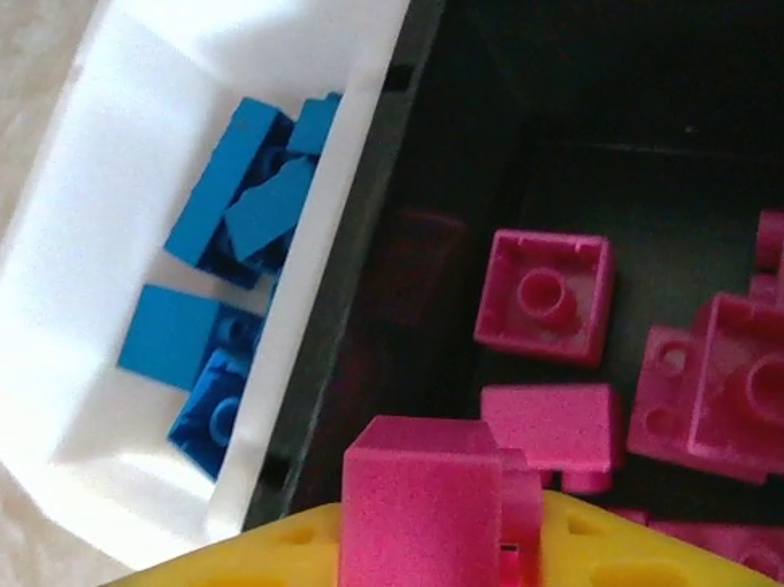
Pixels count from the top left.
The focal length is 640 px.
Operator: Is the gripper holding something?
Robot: Yes, there is a block held between its fingers.
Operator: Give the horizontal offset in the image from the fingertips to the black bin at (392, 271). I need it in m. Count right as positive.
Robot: -0.008
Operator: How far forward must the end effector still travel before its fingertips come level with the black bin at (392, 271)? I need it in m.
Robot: 0.064
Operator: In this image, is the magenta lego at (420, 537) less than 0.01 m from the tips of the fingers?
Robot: No.
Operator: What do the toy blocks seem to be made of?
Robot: They seem to be made of hard plastic.
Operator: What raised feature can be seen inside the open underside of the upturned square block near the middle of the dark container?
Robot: A round hollow tube
